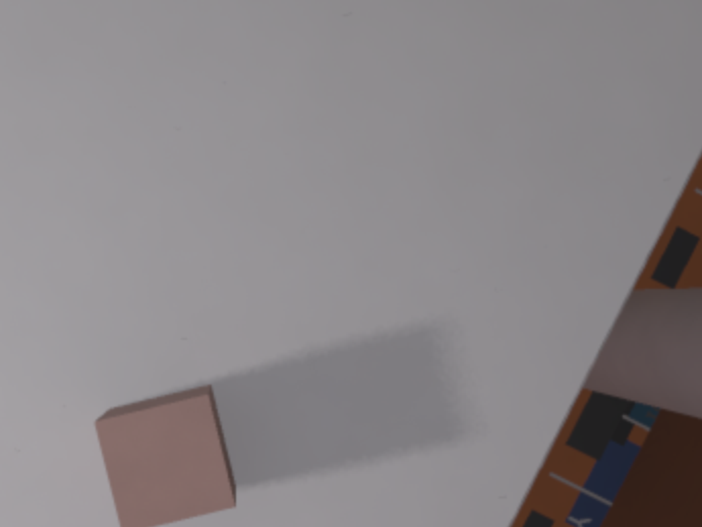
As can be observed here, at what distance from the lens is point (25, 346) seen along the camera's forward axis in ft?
1.493

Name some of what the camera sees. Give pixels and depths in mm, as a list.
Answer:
- cube [165,458]: 411 mm

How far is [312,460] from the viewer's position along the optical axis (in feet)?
1.540

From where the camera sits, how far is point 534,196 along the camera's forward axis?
487mm

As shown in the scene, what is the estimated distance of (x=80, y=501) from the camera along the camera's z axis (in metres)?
0.455

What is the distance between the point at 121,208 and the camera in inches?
18.23

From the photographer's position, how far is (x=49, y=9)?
463mm

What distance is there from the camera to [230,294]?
0.468 metres

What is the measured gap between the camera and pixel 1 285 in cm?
45.5
